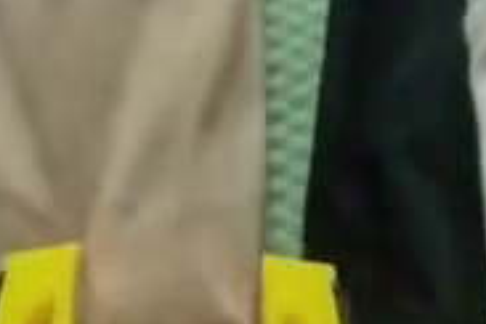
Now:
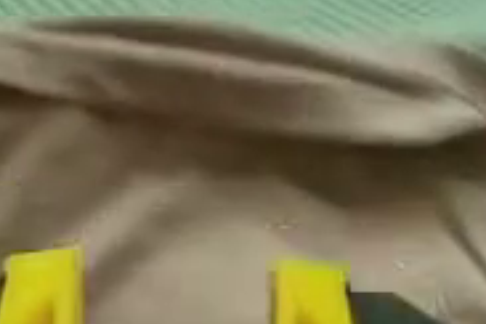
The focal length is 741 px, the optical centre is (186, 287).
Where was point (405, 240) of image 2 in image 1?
out of view
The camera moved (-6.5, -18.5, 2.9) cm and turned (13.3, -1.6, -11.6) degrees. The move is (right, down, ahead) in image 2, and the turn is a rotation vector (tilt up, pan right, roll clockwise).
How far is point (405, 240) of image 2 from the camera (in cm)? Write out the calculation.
In image 1: out of view, so can't triangulate
Depth ≈ 24.9 cm
